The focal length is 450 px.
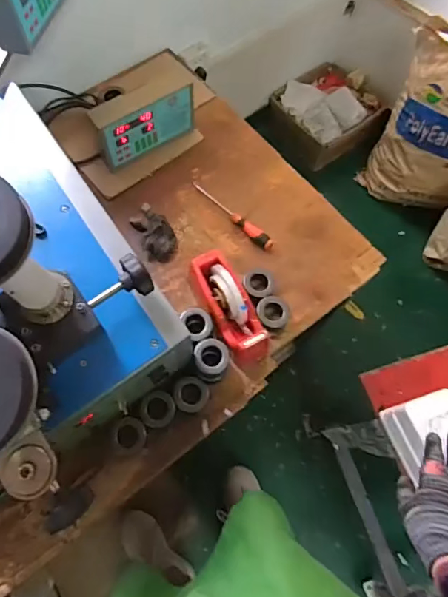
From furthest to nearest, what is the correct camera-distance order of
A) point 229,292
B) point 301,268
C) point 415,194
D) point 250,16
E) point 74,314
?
point 415,194, point 250,16, point 301,268, point 229,292, point 74,314

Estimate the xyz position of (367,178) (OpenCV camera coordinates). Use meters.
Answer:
(0.528, -0.459, 1.689)

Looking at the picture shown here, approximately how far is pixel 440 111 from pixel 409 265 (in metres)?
0.547

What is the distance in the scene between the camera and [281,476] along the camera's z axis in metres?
1.402

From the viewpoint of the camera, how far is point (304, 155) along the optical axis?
1.679m

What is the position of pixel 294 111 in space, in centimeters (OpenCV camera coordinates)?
(25.6, -69.7, 160.5)

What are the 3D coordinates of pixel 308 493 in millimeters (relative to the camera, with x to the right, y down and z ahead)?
(226, 532, 1387)

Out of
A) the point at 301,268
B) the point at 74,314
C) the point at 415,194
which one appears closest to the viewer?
the point at 74,314

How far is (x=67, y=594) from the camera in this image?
125.7cm

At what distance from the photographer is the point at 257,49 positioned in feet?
4.744

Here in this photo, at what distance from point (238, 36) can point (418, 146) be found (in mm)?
666

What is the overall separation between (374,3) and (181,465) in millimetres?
1610

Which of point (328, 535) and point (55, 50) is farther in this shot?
point (328, 535)

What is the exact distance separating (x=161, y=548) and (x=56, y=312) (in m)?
0.860

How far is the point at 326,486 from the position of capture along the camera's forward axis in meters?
1.386

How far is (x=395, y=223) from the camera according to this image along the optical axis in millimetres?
1693

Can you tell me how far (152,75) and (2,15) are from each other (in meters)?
0.408

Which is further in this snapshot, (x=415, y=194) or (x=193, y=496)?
(x=415, y=194)

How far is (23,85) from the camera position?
0.846 metres

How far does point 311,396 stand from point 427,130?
2.953 feet

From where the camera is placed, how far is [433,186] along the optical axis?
4.984 ft

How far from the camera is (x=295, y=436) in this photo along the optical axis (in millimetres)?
1430

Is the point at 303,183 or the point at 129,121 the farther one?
the point at 303,183
